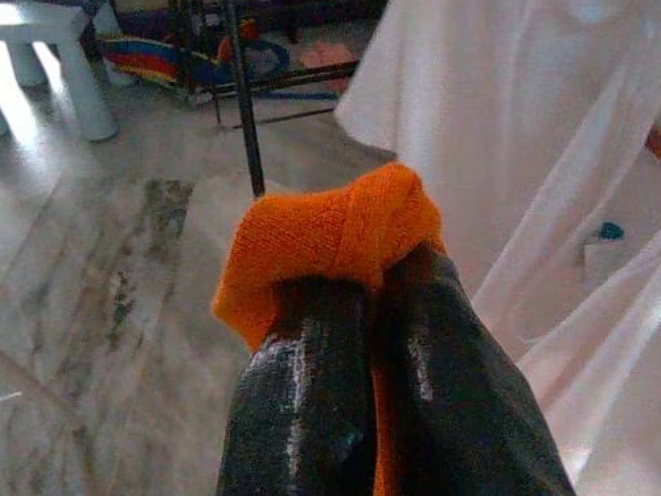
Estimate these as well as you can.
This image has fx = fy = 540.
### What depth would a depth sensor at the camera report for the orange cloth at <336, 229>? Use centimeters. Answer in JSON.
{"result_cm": 7.2}

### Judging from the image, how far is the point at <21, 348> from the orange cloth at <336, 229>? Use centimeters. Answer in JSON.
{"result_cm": 90.0}

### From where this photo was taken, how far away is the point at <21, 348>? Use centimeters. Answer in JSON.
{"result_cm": 81.9}

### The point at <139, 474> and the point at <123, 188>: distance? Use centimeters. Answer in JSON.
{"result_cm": 56.1}

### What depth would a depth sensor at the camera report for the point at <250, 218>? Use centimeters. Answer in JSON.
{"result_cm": 7.5}

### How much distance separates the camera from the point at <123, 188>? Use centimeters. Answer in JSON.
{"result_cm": 105.4}

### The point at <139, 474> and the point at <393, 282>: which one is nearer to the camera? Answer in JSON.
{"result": "point at <393, 282>"}

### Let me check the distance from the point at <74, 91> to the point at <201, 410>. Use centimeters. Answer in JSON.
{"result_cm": 70.3}

